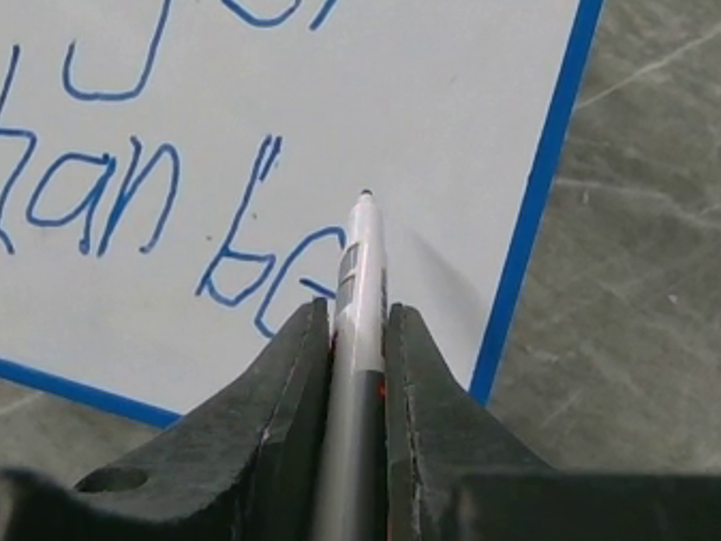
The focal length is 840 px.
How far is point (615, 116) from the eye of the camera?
1.695 feet

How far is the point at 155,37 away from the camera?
23.3cm

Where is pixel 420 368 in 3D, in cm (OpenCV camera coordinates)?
(0.8, 1.3, 11.6)

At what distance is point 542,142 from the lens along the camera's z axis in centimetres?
22.1

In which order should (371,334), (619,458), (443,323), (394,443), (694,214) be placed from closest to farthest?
(394,443)
(371,334)
(443,323)
(619,458)
(694,214)

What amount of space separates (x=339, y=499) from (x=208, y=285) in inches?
5.61

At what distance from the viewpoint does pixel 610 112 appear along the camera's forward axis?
20.39 inches

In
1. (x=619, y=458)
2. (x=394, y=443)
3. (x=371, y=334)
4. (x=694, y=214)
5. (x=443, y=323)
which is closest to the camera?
(x=394, y=443)

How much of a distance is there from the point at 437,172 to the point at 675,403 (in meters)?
0.293

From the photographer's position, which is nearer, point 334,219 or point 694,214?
point 334,219

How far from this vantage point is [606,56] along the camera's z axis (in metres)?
0.532

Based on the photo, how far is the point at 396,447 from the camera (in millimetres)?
91

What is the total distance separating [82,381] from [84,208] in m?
0.050

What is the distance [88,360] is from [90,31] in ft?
0.308

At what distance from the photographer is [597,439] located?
1.471 feet

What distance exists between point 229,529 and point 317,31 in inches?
7.13

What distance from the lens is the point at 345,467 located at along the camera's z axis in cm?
10.8

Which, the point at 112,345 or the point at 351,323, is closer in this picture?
the point at 351,323

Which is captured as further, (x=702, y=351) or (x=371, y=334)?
(x=702, y=351)

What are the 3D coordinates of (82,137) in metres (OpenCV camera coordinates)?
(-0.079, -0.038, 0.240)

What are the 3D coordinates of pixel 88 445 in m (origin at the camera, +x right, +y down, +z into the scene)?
(-0.138, 0.089, 0.438)

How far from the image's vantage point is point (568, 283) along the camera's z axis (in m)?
0.478

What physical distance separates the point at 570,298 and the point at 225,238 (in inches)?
11.26
